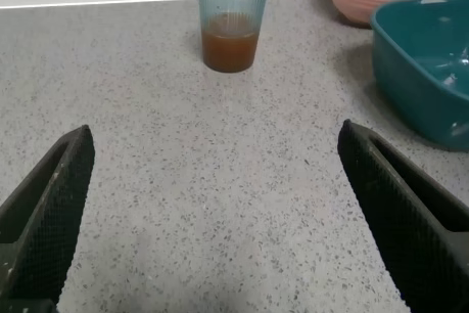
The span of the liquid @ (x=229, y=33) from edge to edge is three inches.
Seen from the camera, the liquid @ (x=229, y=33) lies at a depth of sixteen inches.
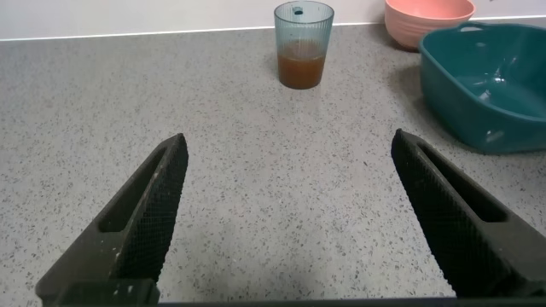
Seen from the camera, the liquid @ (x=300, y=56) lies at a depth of sixteen inches.
